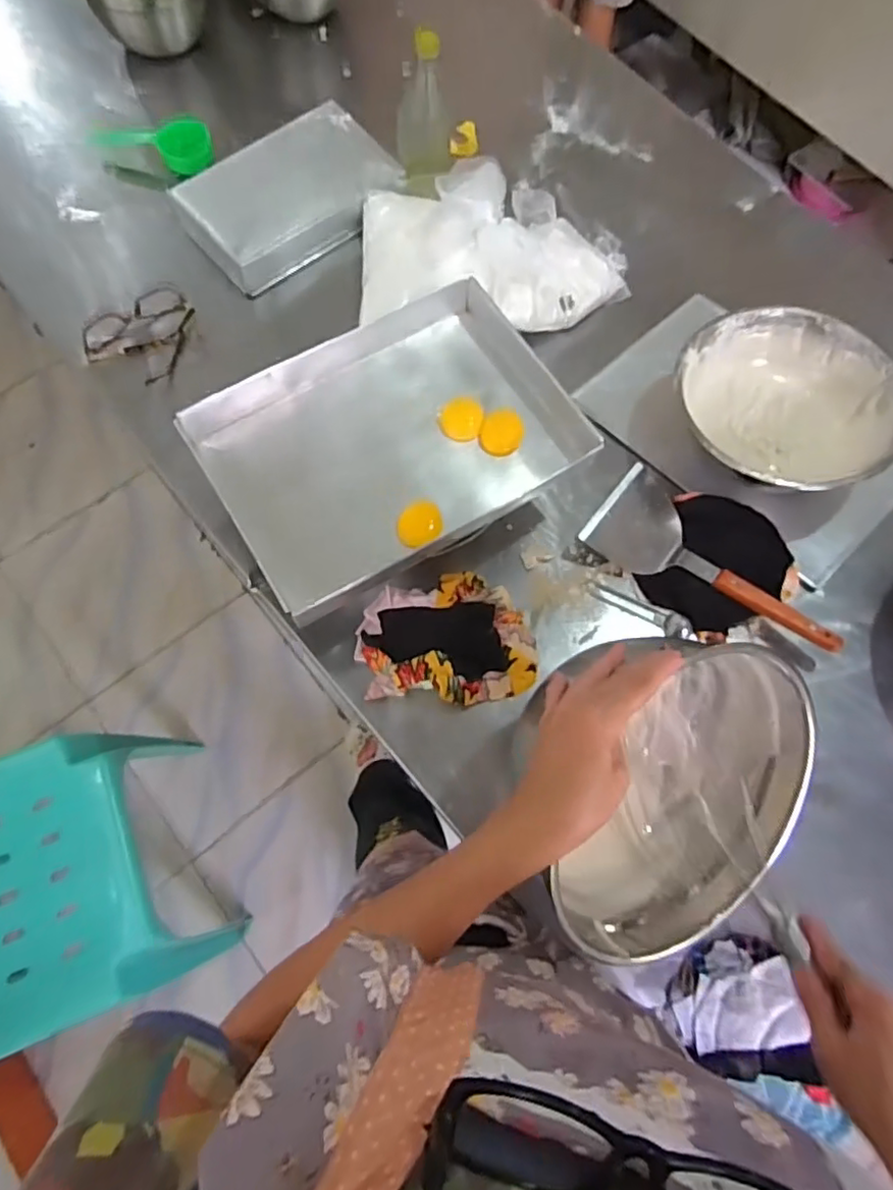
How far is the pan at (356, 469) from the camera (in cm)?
63.1
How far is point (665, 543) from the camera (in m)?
0.640
